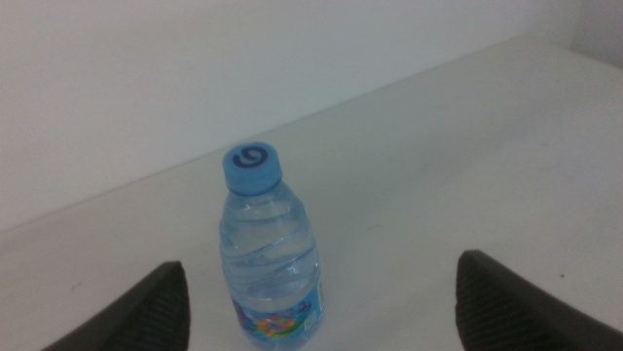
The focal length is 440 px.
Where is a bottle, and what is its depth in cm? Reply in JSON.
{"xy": [270, 254], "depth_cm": 26.1}
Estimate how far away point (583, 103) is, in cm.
55.8
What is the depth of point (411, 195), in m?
0.454
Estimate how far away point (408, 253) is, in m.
0.392
